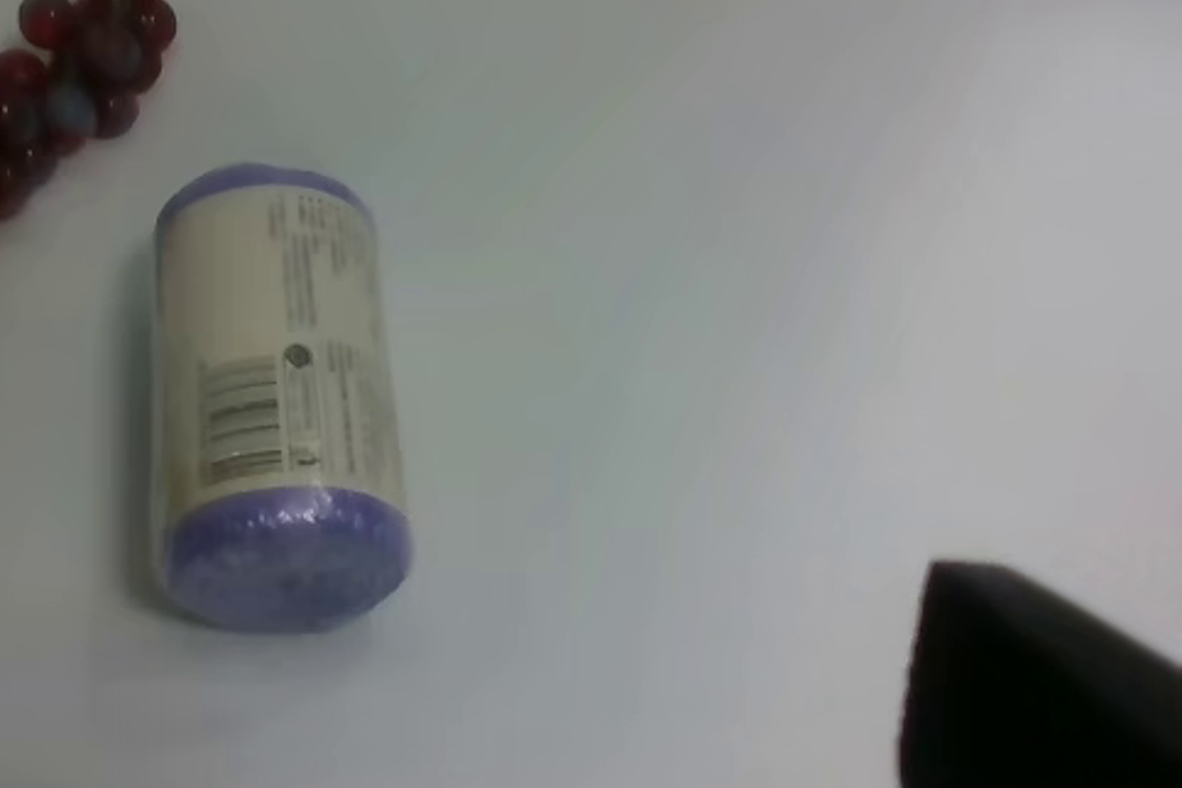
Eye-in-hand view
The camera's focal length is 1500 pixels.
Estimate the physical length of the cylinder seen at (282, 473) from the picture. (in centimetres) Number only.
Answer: 12.2
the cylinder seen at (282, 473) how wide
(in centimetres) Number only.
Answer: 5.8
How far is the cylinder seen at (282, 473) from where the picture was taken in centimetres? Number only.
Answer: 34.7
